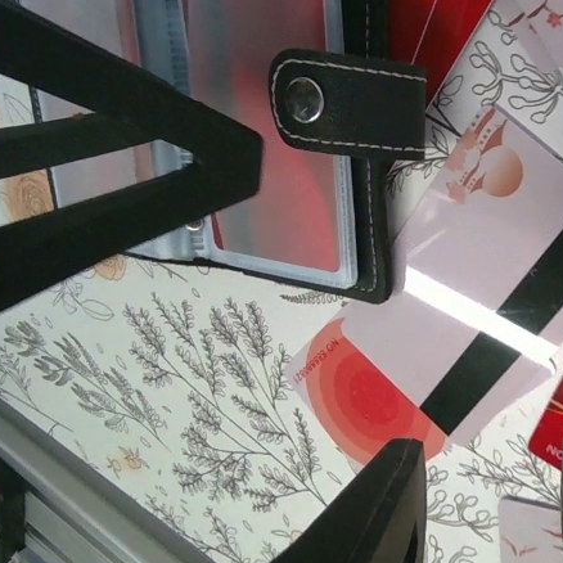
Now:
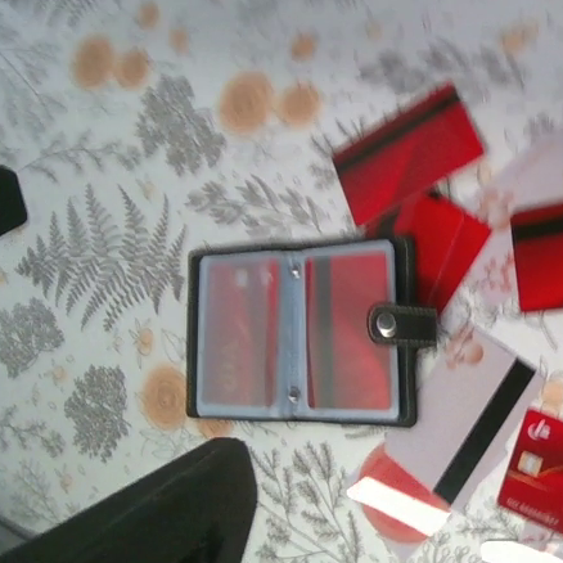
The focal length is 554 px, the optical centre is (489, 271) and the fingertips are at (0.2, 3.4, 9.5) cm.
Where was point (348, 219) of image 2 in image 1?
out of view
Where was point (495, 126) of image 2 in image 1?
out of view
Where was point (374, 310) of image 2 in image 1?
[280, 71]
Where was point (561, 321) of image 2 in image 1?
out of view
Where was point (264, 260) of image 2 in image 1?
out of view
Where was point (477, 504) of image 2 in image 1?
[495, 440]
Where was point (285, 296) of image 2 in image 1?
[153, 33]
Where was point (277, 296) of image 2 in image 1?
[136, 30]
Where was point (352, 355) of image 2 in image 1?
[271, 160]
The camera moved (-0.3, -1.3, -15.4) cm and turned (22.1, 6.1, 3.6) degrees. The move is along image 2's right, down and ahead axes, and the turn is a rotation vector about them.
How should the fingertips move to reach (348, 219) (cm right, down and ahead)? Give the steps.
In image 1: out of view, so can't triangulate
Depth ≈ 32.4 cm
Right of the camera = (x − centre x) × depth ÷ focal length = (348 − 489) × 32.4 ÷ 554 = -8.2 cm
Down from the camera = (y − centre y) × depth ÷ focal length = (219 − 271) × 32.4 ÷ 554 = -3.0 cm
From the fingertips = (right, down, depth) − fingertips = (-8.2, -3.0, 32.4) − (0.2, 3.4, 9.5) = (-8.4, -6.4, 22.9) cm
Between the fingers? no
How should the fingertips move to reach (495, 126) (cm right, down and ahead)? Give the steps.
In image 1: out of view, so can't triangulate
Depth ≈ 30.2 cm
Right of the camera = (x − centre x) × depth ÷ focal length = (495 − 489) × 30.2 ÷ 554 = 0.3 cm
Down from the camera = (y − centre y) × depth ÷ focal length = (126 − 271) × 30.2 ÷ 554 = -7.9 cm
From the fingertips = (right, down, depth) − fingertips = (0.3, -7.9, 30.2) − (0.2, 3.4, 9.5) = (0.1, -11.3, 20.7) cm
Between the fingers? no
